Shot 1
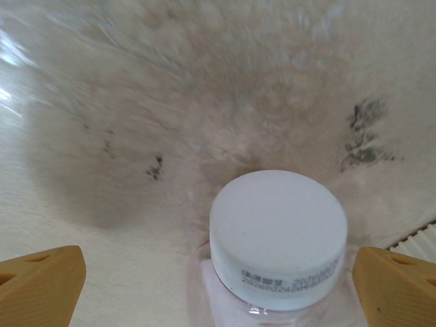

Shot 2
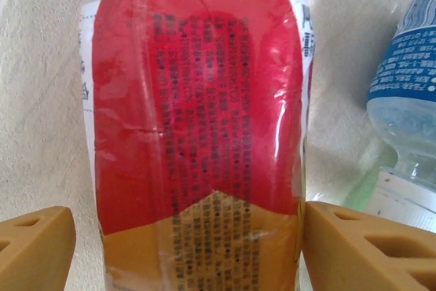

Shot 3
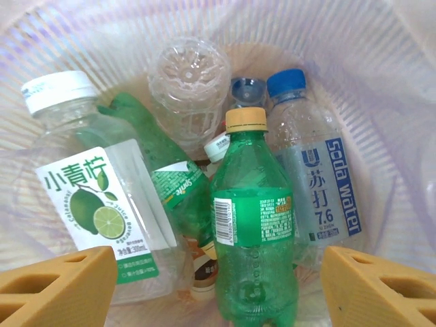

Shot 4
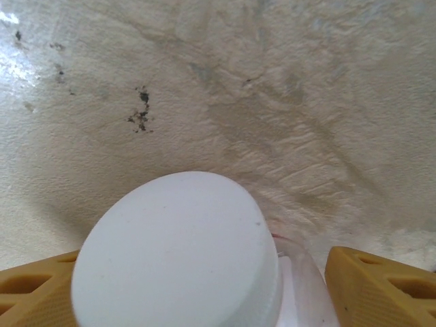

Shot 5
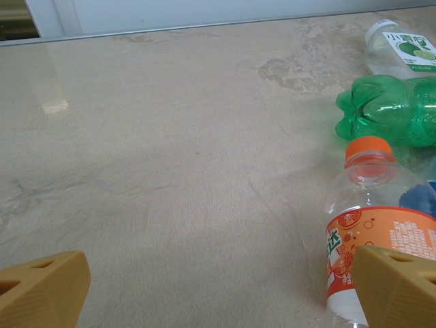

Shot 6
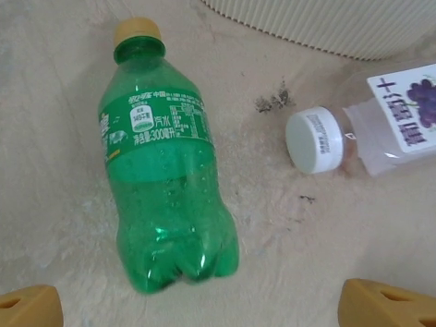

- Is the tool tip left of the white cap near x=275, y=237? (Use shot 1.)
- yes
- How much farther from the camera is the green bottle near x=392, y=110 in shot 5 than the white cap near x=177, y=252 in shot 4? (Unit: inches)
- 6 in
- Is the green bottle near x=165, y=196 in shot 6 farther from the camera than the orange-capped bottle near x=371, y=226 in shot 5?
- yes
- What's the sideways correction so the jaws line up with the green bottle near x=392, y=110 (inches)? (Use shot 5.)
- right 5 in
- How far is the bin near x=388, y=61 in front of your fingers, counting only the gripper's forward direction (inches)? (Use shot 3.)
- 4 in
